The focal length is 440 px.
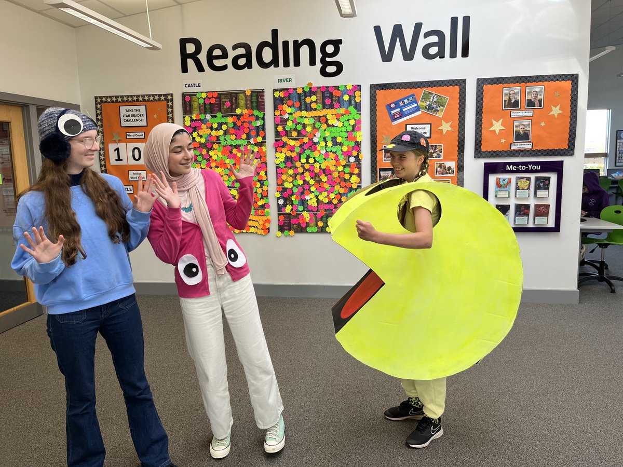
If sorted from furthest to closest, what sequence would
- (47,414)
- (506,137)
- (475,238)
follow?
(506,137) > (47,414) > (475,238)

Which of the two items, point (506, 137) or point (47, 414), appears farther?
point (506, 137)

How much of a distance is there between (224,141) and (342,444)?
128 inches

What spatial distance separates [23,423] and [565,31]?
16.5 feet

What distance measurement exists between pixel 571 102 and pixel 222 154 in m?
3.34

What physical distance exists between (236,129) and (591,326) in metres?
3.70

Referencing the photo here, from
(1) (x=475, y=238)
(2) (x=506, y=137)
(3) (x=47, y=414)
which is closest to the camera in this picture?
(1) (x=475, y=238)

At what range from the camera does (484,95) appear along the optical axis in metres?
4.12

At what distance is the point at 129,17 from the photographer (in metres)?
4.55

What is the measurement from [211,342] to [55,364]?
1971mm

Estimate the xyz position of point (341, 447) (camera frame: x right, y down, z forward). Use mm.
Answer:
(149, 1065, 2207)

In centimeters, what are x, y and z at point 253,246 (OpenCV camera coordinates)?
(-62, 14, 473)

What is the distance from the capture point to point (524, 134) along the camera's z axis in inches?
162

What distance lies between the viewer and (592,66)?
9.72 meters

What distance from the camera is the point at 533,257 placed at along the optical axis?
4.32 m

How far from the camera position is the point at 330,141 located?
438 centimetres

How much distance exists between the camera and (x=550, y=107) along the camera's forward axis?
13.3 feet

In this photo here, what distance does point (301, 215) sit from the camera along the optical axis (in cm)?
456

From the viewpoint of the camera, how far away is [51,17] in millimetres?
4324

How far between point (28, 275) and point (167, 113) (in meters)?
3.41

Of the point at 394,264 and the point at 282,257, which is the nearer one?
the point at 394,264

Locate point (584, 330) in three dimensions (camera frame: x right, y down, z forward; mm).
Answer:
(2237, 798, 3631)
